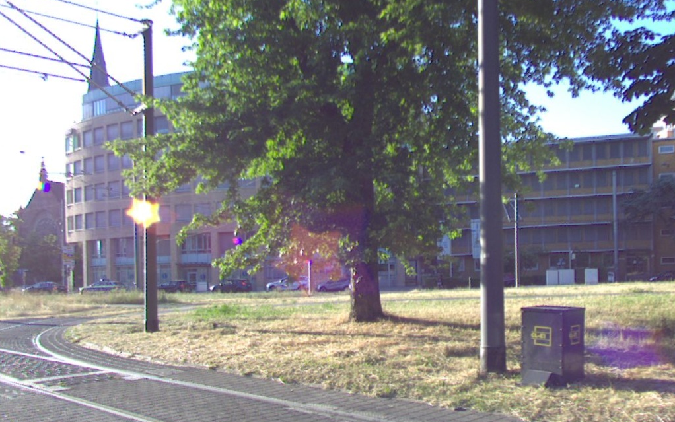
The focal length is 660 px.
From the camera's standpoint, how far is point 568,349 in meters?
7.04

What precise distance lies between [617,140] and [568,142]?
63.0m

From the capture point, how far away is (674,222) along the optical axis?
228 ft

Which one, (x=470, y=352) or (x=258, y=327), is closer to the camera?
(x=470, y=352)

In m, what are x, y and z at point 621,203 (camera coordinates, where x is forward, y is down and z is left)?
(70.49, -0.79, -31.13)

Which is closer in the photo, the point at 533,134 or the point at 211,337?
the point at 211,337

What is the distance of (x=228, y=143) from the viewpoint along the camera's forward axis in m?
12.4

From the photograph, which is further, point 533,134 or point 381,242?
point 533,134

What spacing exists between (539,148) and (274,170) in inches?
266

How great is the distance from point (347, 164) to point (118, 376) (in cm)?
490

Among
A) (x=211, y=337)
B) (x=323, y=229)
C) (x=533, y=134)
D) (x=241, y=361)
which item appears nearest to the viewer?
(x=241, y=361)

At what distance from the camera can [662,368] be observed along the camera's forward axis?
752 cm

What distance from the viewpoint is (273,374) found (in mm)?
9085

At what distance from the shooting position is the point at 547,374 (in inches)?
281

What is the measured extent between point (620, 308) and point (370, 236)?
7.31m

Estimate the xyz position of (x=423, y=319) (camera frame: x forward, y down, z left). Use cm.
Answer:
(1392, 227, -186)

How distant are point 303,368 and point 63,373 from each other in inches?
163

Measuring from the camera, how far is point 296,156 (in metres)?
13.8

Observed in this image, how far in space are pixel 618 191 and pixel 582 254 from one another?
8.80 meters

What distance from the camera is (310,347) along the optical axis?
35.6 feet

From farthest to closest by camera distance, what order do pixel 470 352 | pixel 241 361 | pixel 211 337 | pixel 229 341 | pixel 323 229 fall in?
pixel 211 337 > pixel 229 341 > pixel 323 229 > pixel 241 361 > pixel 470 352

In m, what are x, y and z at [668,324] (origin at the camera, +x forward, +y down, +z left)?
(10.28, 1.78, -5.40)

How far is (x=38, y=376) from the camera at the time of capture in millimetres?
10200
